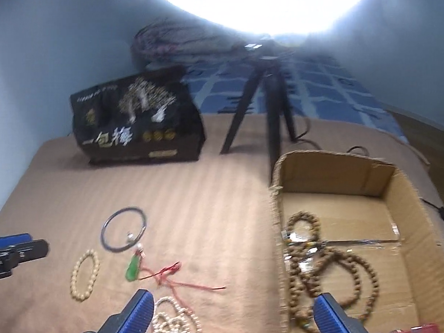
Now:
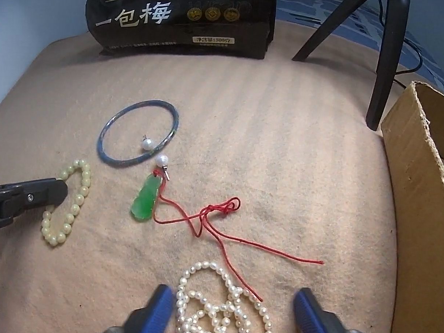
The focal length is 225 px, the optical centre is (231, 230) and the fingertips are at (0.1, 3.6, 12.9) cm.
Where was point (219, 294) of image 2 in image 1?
[173, 312]
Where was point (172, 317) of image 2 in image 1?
[150, 326]
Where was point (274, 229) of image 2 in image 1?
[199, 275]
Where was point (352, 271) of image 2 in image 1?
[247, 291]
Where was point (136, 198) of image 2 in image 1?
[127, 268]
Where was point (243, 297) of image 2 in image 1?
[185, 312]
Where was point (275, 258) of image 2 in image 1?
[200, 290]
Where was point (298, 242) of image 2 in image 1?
[213, 280]
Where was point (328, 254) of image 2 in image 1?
[230, 283]
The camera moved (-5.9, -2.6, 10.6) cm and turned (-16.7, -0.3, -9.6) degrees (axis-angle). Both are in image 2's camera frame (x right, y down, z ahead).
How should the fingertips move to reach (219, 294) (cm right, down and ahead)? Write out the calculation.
In image 1: (173, 312)
Lens distortion: too large to triangulate
Depth ≈ 11.6 cm
Right of the camera = (x − centre x) × depth / focal length = (219 − 231) × 11.6 / 225 = -0.6 cm
Down from the camera = (y − centre y) × depth / focal length = (294 − 230) × 11.6 / 225 = 3.3 cm
Offset = (right, down, depth) − fingertips = (-0.6, 3.3, 11.6) − (0.1, 3.6, 12.9) = (-0.7, -0.3, -1.3) cm
Between the fingers? yes
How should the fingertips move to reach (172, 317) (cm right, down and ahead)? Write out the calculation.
In image 1: (150, 326)
Lens distortion: too large to triangulate
Depth ≈ 11.2 cm
Right of the camera ≈ -3.2 cm
Down from the camera ≈ 4.7 cm
Offset = (right, down, depth) − fingertips = (-3.2, 4.7, 11.2) − (0.1, 3.6, 12.9) = (-3.3, 1.1, -1.7) cm
Between the fingers? maybe
